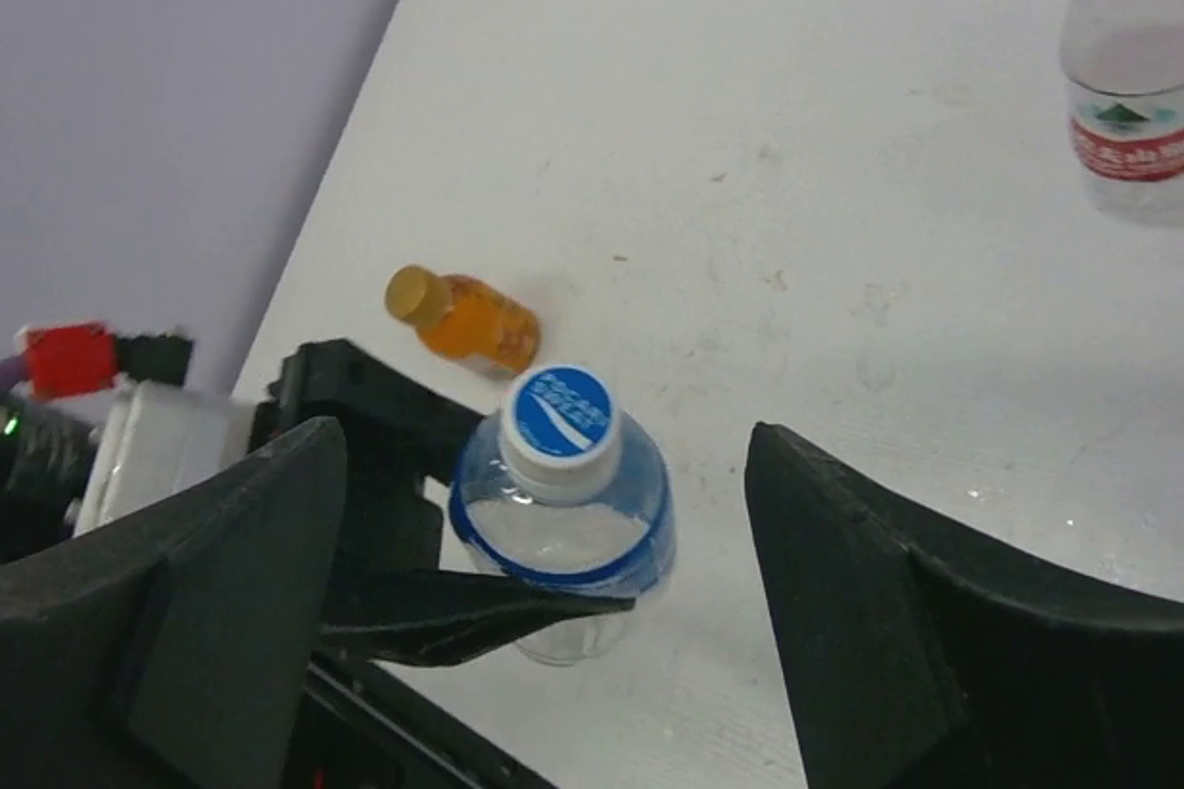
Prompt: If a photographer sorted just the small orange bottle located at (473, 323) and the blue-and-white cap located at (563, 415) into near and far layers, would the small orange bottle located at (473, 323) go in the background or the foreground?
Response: the background

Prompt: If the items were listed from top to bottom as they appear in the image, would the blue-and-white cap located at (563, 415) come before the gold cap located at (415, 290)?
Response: no

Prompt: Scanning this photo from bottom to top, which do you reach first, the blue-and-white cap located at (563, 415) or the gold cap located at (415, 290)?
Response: the blue-and-white cap

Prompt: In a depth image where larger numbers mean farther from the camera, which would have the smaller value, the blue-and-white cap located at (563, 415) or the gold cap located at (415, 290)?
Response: the blue-and-white cap

